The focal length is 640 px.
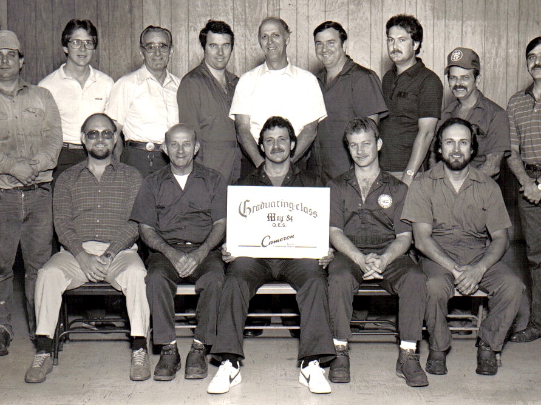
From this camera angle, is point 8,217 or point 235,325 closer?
point 235,325

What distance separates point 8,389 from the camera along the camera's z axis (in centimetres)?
347

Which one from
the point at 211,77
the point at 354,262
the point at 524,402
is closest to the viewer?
the point at 524,402

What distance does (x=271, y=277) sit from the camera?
3.90m

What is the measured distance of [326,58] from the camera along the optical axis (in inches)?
178

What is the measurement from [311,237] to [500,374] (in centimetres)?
133

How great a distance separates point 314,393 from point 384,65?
192 inches

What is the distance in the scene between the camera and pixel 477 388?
347 centimetres

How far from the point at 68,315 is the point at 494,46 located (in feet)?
18.1

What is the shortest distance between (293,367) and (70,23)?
288cm

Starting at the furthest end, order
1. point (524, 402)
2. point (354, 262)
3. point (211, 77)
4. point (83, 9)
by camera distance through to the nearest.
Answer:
1. point (83, 9)
2. point (211, 77)
3. point (354, 262)
4. point (524, 402)

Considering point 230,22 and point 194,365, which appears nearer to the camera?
point 194,365

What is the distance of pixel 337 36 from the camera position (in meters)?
4.47

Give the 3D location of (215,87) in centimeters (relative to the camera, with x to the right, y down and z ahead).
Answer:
(-39, -82, 458)

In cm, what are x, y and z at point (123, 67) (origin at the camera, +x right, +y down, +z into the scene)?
(-166, -153, 728)

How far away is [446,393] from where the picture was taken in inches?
134

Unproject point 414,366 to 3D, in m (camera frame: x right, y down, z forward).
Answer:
(0.80, 0.91, 3.56)

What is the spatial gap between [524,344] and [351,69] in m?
2.19

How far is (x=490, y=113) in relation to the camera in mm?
4289

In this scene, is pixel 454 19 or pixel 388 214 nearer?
pixel 388 214

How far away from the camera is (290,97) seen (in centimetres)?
445

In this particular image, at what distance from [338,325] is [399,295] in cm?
40

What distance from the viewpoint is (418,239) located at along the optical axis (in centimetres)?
397
